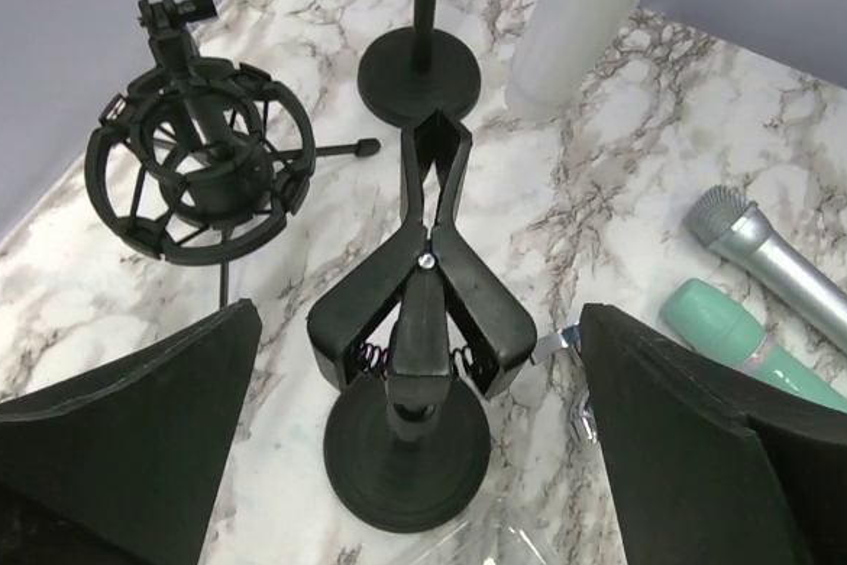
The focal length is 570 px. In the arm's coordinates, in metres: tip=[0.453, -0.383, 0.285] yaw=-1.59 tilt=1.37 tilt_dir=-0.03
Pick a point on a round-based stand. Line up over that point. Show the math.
Round-based stand: pixel (403, 487)
Going straight down, the gripper lands at: (422, 320)
Gap right in the picture ≈ -0.004 m
Gap up in the picture ≈ -0.017 m
Picture right, in the arm's axes = (cos(yaw), sin(yaw)) = (cos(-1.59), sin(-1.59)) = (-0.019, -1.000)
Picture up, in the arm's axes = (-sin(yaw), cos(yaw)) = (1.000, -0.019)
Move = gap right * picture right + gap up * picture up = -0.004 * (-0.019, -1.000) + (-0.017) * (1.000, -0.019) = (-0.017, 0.004) m
Goal = tip + move = (0.453, -0.383) + (-0.017, 0.004) = (0.436, -0.379) m
Length of the move = sqrt((-0.017)^2 + 0.004^2) = 0.017 m
Lined up before moving (within 0.02 m)? 0.017 < 0.02, so yes
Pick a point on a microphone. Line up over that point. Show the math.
Microphone: pixel (727, 223)
Going straight down, the gripper lands at: (422, 320)
Gap right in the picture ≈ 0.236 m
Gap up in the picture ≈ 0.169 m
Picture right, in the arm's axes = (cos(yaw), sin(yaw)) = (cos(-1.59), sin(-1.59)) = (-0.019, -1.000)
Picture up, in the arm's axes = (-sin(yaw), cos(yaw)) = (1.000, -0.019)
Move = gap right * picture right + gap up * picture up = 0.236 * (-0.019, -1.000) + 0.169 * (1.000, -0.019) = (0.165, -0.239) m
Goal = tip + move = (0.453, -0.383) + (0.165, -0.239) = (0.618, -0.622) m
Length of the move = sqrt(0.165^2 + (-0.239)^2) = 0.290 m
Lined up before moving (within 0.02 m)? 0.290 >= 0.02, so no
